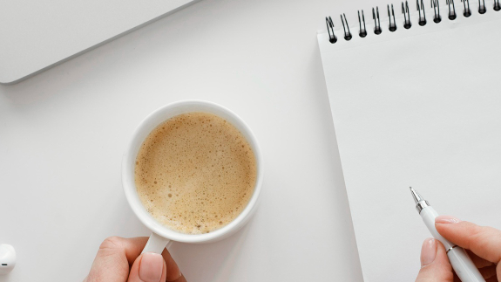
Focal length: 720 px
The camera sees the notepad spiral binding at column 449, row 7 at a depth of 39.8 cm.
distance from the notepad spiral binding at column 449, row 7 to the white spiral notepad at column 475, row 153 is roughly 8.2 cm
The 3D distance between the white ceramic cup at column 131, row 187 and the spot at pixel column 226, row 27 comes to 11.3 cm.
